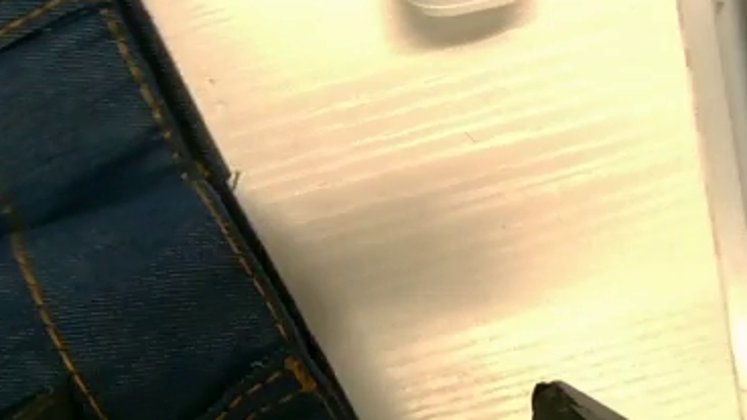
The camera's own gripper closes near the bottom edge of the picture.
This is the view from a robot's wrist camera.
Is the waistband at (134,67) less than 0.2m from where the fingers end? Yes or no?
Yes
